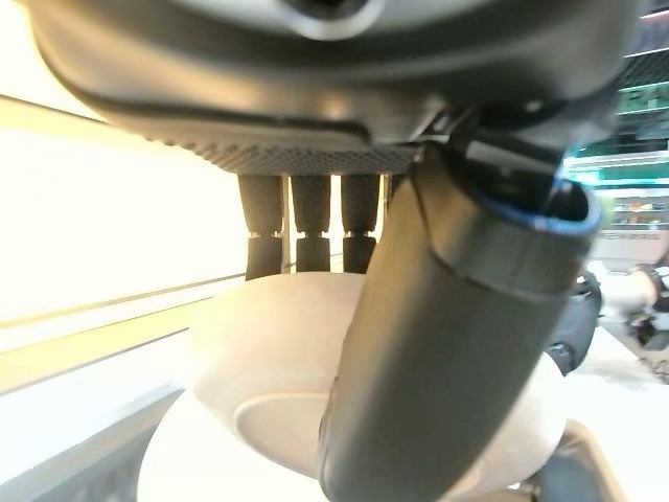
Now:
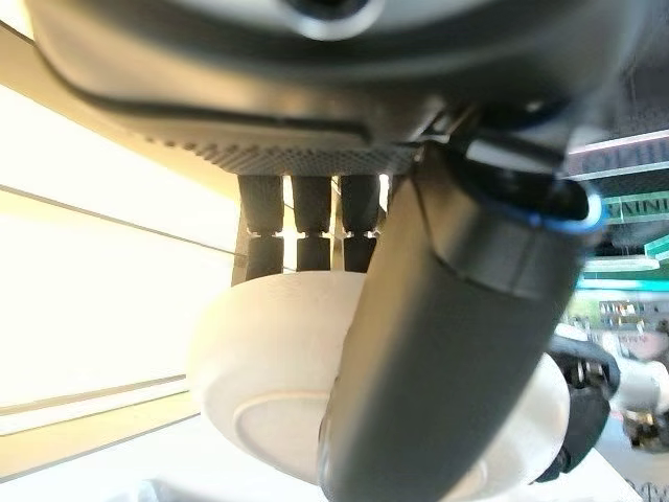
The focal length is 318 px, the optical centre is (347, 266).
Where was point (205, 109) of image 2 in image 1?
on the gripper
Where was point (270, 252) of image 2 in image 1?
on the gripper
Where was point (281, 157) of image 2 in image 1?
on the gripper
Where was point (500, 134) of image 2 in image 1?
on the gripper
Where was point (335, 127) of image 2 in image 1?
on the gripper
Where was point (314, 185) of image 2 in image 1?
on the gripper
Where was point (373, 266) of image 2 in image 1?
on the gripper
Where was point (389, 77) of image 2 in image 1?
on the gripper
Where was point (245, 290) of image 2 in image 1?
on the gripper
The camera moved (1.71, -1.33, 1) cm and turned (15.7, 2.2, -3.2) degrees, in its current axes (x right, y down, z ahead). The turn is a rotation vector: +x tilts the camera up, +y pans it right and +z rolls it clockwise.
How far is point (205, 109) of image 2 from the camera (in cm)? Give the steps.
Match in image 1: it moves with the camera, so can't triangulate
Depth by eye ≈ 5.4 cm
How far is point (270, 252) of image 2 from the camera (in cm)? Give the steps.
Match in image 1: it moves with the camera, so can't triangulate
Depth by eye ≈ 13.5 cm
